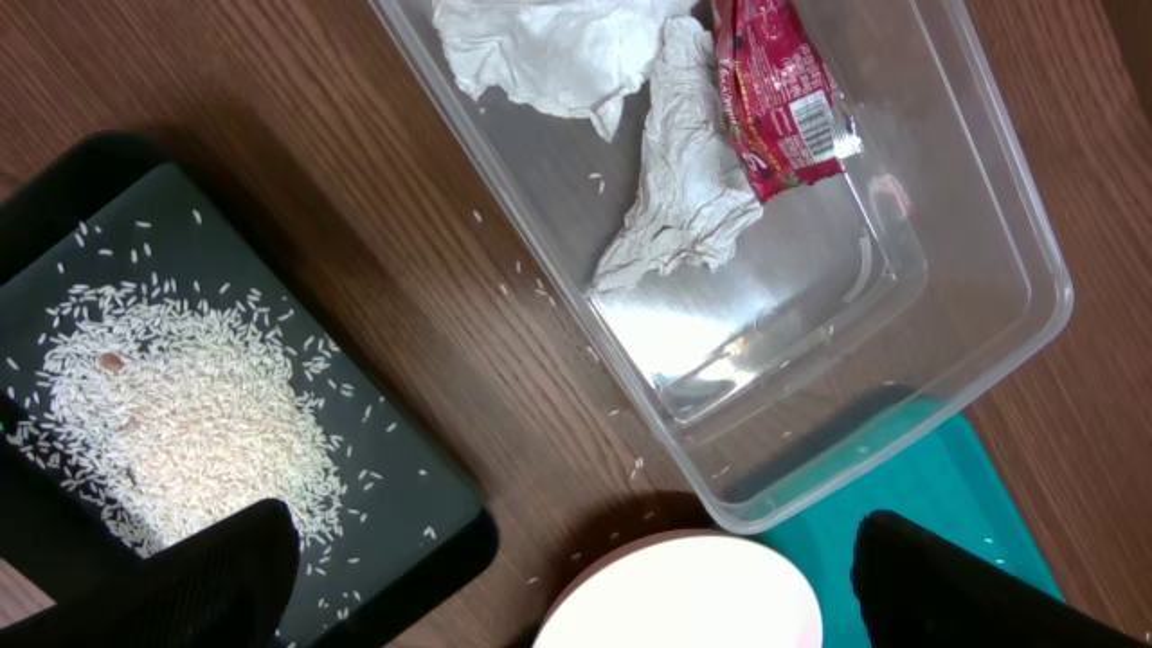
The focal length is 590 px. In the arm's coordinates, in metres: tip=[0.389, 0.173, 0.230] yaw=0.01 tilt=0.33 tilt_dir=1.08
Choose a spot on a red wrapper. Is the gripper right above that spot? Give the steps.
Red wrapper: pixel (778, 87)
Spot straight below the gripper: (508, 314)
Error right in the picture ≈ 0.129 m
Error up in the picture ≈ 0.116 m
Picture right, in the arm's axes = (cos(yaw), sin(yaw)) = (cos(0.01), sin(0.01)) = (1.000, 0.010)
Picture up, in the arm's axes = (-sin(yaw), cos(yaw)) = (-0.010, 1.000)
Move = error right × picture right + error up × picture up = 0.129 × (1.000, 0.010) + 0.116 × (-0.010, 1.000) = (0.128, 0.117) m
New position = tip + move = (0.389, 0.173) + (0.128, 0.117) = (0.517, 0.290) m
Distance to move = √(0.128² + 0.117²) = 0.173 m
Lined up (within 0.02 m)? 0.173 ≥ 0.02, so no
